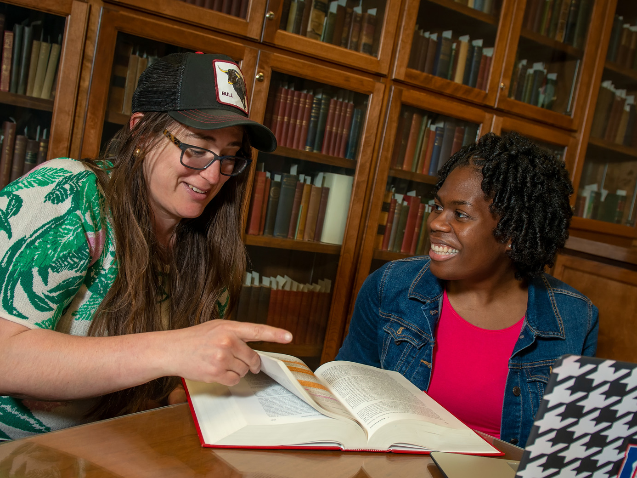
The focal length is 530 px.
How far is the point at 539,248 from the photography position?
4.47 ft

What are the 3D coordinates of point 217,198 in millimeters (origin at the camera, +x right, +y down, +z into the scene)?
(-234, -93, 1229)

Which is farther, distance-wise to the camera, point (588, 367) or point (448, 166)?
point (448, 166)

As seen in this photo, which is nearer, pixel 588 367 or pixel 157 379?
pixel 588 367

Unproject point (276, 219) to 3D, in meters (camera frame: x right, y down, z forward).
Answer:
(-0.17, -0.08, 2.16)

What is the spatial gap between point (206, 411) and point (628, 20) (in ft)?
9.83

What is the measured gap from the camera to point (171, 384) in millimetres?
1118

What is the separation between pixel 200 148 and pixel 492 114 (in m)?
1.76

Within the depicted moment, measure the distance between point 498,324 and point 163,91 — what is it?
97 cm

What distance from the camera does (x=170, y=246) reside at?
3.86 ft

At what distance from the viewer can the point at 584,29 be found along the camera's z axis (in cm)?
261

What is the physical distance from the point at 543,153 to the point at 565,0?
1557 mm

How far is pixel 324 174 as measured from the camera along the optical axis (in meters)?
2.22

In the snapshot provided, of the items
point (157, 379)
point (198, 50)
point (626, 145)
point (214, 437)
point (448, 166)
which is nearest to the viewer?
point (214, 437)

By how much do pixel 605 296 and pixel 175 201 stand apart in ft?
6.66

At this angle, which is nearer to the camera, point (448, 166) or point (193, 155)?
point (193, 155)

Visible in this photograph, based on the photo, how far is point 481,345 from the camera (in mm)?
1326

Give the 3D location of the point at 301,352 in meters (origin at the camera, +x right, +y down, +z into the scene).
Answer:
(-0.07, 0.48, 2.25)

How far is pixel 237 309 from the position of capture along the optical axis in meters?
2.16

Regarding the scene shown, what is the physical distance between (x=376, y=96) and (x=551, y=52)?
1040 millimetres

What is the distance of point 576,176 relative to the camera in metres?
2.69

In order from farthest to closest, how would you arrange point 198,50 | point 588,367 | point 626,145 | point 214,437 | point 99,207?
1. point 626,145
2. point 198,50
3. point 99,207
4. point 214,437
5. point 588,367

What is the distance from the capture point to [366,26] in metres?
2.13
